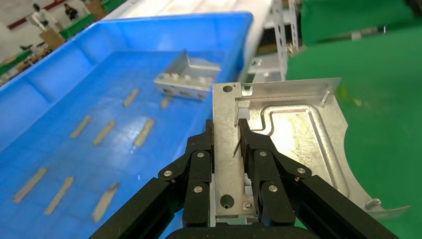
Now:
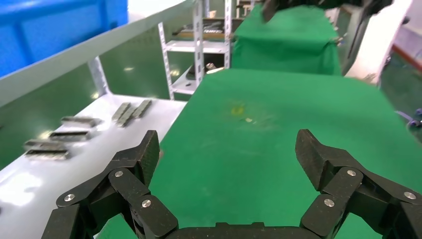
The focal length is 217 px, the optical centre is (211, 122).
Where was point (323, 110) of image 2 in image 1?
out of view
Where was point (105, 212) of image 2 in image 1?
on the gripper
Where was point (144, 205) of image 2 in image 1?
on the gripper
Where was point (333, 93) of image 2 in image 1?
out of view
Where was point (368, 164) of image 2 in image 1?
out of view
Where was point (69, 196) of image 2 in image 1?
on the gripper
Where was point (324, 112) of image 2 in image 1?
out of view
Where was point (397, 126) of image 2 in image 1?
out of view
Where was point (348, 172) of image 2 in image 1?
on the gripper
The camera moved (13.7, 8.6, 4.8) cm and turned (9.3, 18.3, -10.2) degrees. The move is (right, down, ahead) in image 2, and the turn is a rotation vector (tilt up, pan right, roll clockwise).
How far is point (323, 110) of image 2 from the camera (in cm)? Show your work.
Match in image 1: out of view, so can't triangulate
Depth ≈ 58.0 cm
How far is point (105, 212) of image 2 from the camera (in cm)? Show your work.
Match in image 1: it moves with the camera, so can't triangulate
Depth ≈ 10.2 cm
